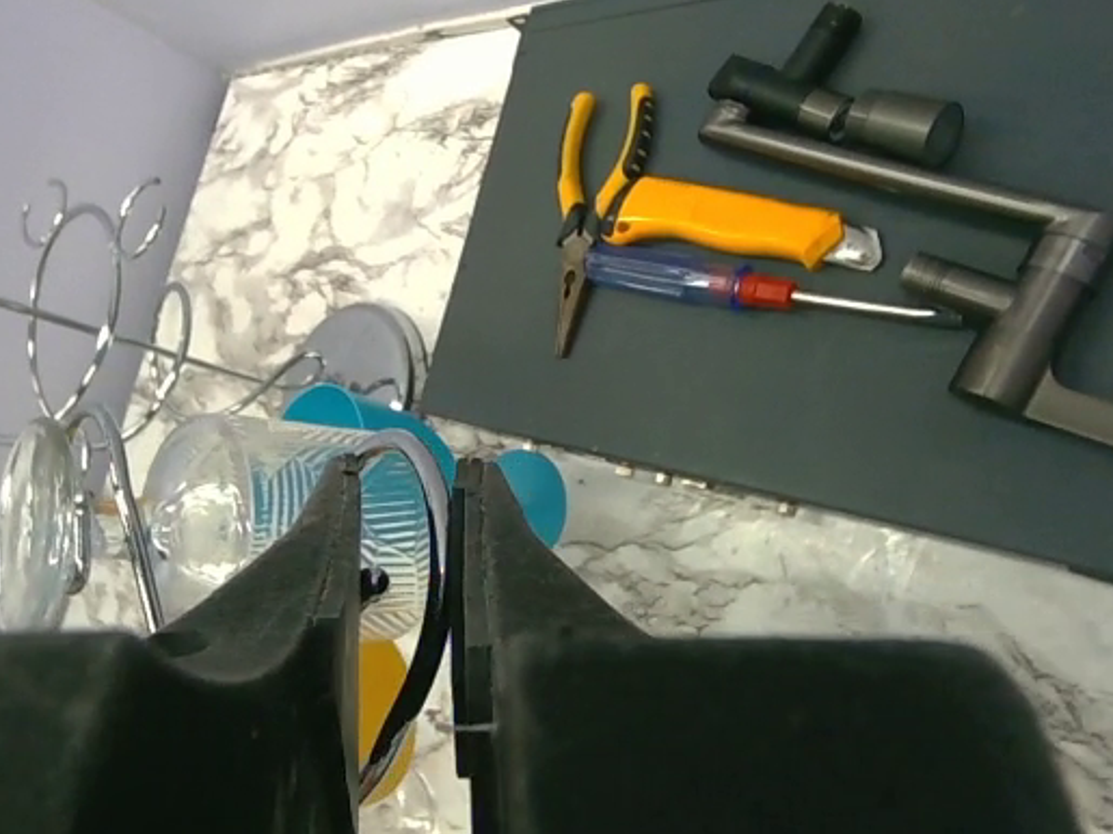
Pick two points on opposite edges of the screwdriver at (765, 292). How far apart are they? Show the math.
True span ~ 18.8 cm
Opposite edges: (585, 261), (960, 327)
Span in the image = sqrt((960 - 585)**2 + (327 - 261)**2) = 381 px
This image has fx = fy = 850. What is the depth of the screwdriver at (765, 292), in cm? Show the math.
Distance from the camera = focal length * true span / span in the image = 850 * 18.8 / 381 = 41.9 cm
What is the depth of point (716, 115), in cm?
43.4
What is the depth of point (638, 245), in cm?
46.6
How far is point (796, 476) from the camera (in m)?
0.387
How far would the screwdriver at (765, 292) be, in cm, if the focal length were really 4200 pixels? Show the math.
Distance from the camera = focal length * true span / span in the image = 4200 * 18.8 / 381 = 207.2 cm
